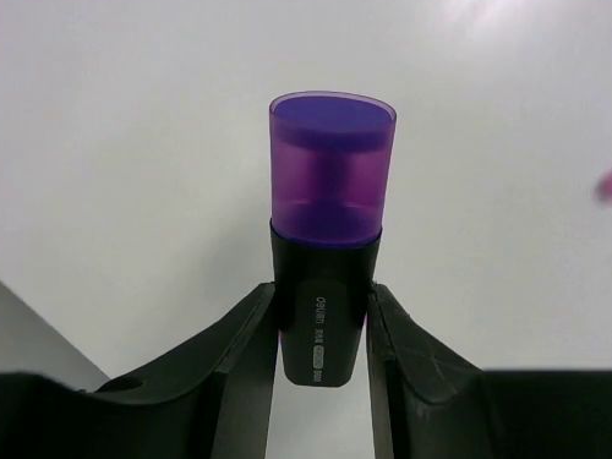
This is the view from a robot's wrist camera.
Along the camera's viewing axis, the spot at pixel (568, 240) is 24.5 cm out.
The z-distance from the camera to the spot at pixel (229, 454) is 9.3 cm.
The z-distance from the camera to the spot at pixel (321, 209) is 10.2 cm.
The range from the camera to the spot at pixel (333, 252) is 11.0 cm.
The spot at pixel (389, 218) sits 26.0 cm from the camera.
